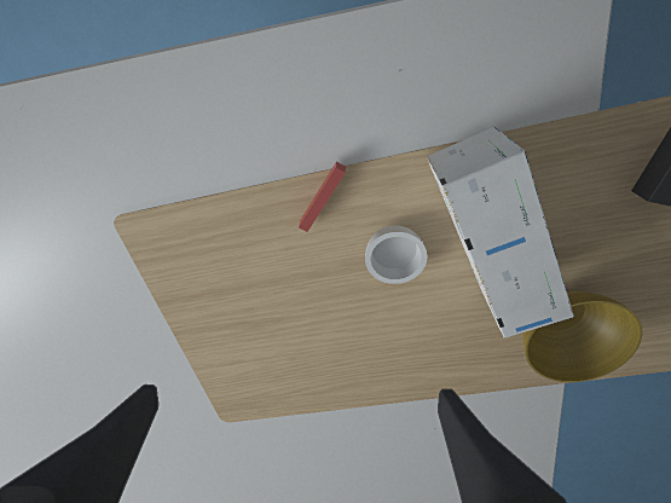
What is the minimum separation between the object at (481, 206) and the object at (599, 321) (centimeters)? 0.7
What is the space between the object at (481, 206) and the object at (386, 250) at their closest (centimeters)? 2.9
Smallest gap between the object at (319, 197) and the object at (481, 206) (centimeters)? 6.3
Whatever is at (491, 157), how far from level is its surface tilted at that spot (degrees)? 89
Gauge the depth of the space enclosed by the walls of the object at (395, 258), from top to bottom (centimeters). 1.4
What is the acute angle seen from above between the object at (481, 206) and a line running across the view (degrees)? 64
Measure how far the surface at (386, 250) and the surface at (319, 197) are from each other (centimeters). 8.0
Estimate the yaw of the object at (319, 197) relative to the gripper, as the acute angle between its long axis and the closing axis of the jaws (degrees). 61
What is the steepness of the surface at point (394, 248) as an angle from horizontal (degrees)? 0
